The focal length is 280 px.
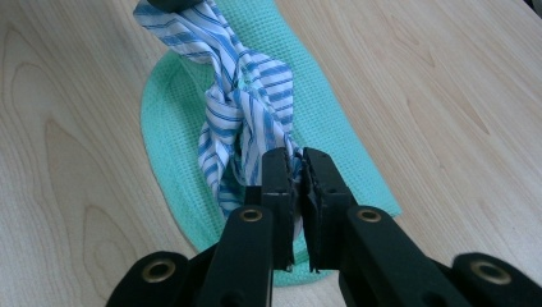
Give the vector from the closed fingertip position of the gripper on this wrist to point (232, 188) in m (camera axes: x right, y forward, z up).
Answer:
(-0.026, 0.015, -0.010)

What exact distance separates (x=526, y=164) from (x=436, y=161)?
0.279ft

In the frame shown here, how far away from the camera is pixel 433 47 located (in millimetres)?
252

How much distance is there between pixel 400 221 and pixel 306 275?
75 millimetres

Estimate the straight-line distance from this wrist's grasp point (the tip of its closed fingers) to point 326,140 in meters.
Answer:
0.067

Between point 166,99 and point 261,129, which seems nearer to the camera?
point 261,129

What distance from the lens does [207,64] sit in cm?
11.3

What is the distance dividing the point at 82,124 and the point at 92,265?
79 mm

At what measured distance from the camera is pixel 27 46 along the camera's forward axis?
0.171 meters

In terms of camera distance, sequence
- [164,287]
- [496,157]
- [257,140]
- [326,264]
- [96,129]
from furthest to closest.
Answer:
[496,157]
[96,129]
[257,140]
[326,264]
[164,287]

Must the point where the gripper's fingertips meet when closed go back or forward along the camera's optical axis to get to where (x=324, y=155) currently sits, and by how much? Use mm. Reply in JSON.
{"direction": "back", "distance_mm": 19}

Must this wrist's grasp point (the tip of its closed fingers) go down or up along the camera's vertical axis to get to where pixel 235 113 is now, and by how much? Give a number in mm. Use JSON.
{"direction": "up", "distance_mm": 21}

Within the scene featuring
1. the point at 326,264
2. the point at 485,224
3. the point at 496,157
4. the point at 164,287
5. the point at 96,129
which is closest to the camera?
the point at 164,287

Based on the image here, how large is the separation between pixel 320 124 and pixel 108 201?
129mm

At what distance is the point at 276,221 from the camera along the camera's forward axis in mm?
74

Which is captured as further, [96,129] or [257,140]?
[96,129]

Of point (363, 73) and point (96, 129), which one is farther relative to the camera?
point (363, 73)

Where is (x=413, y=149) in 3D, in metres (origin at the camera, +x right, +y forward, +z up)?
(0.106, 0.205, 0.003)

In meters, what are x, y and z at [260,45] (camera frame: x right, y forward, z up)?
(-0.006, 0.167, 0.065)

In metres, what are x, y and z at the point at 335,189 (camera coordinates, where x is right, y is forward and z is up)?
(0.017, 0.074, -0.010)

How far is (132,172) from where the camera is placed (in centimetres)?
15.6

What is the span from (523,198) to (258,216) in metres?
0.241

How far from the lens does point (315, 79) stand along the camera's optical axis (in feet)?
0.589

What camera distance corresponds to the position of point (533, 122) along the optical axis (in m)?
0.243

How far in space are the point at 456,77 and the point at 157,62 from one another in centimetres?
24.7

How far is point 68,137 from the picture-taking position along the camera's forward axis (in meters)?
0.156

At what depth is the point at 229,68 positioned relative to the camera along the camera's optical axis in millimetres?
104
